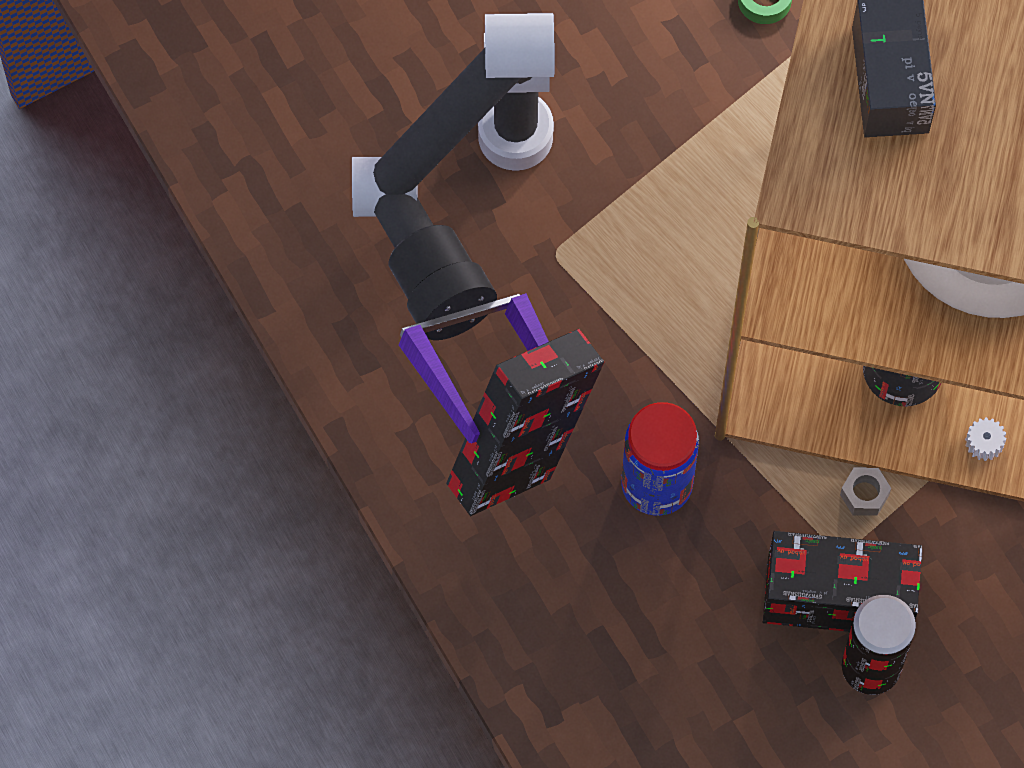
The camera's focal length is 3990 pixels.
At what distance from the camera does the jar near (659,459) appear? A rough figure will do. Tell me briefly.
3.5 metres, roughly.

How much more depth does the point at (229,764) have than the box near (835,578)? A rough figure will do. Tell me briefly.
Roughly 0.7 metres.

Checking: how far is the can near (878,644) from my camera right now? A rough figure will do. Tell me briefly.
Close to 3.4 metres.

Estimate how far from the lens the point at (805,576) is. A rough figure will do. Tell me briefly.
Roughly 3.5 metres.

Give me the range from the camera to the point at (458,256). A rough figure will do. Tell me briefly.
I'd say 3.5 metres.

